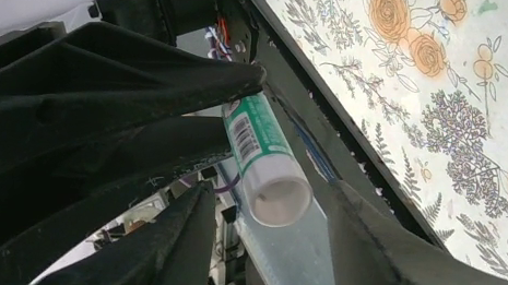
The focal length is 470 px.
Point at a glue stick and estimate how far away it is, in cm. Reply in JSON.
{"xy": [276, 188], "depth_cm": 14.1}
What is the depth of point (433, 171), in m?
0.33
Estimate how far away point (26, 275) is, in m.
0.16
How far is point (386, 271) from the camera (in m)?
0.07
